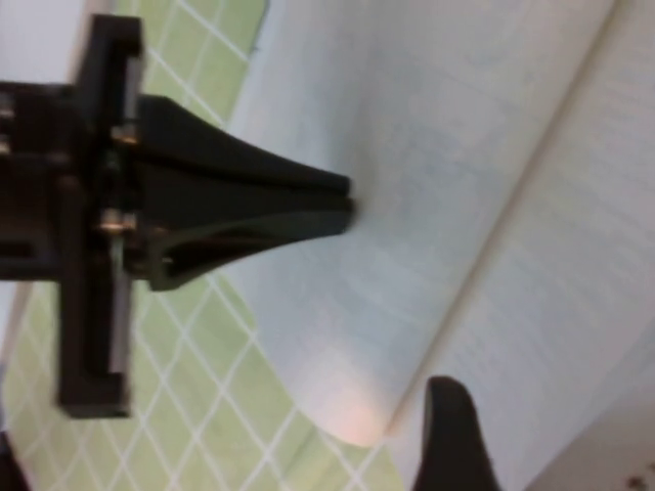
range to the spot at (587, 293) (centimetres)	20.3
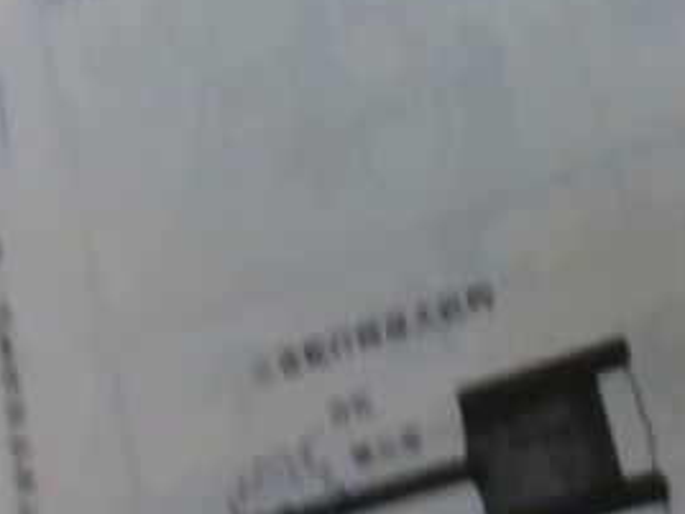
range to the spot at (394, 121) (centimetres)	17.3
